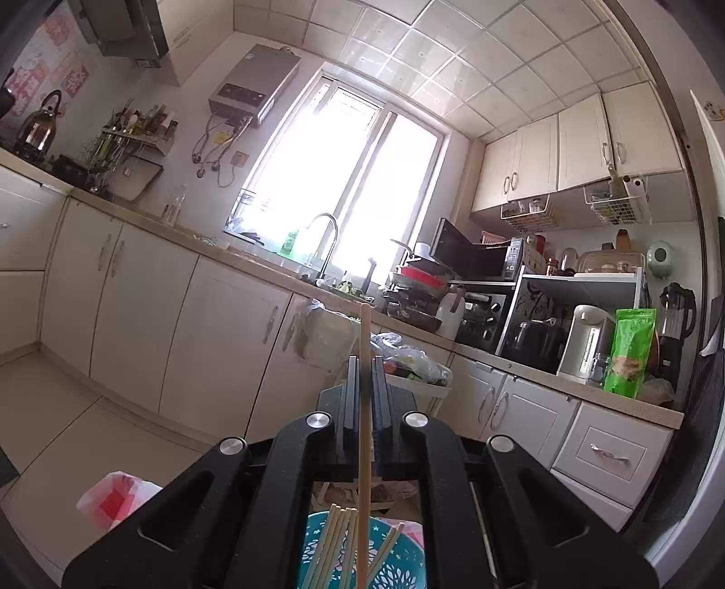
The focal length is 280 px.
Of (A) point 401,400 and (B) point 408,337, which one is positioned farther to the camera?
(B) point 408,337

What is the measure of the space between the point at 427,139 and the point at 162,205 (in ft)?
6.060

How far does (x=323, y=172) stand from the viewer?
5.288 ft

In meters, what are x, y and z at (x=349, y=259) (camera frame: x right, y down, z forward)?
(-0.065, -0.209, 1.656)

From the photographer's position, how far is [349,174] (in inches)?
65.65

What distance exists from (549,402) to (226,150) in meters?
1.865

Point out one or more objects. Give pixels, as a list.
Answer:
- teal basket (399, 573)
- chopstick (364, 408)
- sink counter (254, 258)

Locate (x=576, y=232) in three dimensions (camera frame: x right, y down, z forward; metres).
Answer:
(1.261, -0.361, 1.242)

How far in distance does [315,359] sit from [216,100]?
1.445 metres

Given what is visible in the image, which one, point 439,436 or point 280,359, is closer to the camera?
point 439,436

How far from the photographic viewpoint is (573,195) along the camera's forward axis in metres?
1.009

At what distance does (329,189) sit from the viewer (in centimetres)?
162.7

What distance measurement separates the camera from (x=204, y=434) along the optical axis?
888 millimetres

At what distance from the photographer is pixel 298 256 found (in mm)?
1525

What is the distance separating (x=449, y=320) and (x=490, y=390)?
1.534 feet

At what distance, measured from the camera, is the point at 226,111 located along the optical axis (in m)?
1.187

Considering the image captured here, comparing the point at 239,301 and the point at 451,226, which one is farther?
the point at 451,226

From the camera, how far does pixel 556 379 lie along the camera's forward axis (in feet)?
2.234
